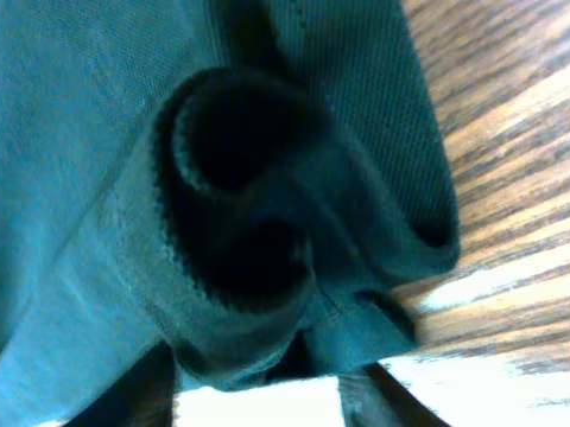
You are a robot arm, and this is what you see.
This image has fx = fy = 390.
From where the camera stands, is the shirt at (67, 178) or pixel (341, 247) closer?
pixel (341, 247)
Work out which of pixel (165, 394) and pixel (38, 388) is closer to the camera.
pixel (165, 394)
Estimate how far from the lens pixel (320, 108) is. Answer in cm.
7
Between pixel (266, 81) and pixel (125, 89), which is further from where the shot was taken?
pixel (125, 89)
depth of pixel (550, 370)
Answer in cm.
8
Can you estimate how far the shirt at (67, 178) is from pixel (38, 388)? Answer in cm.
14
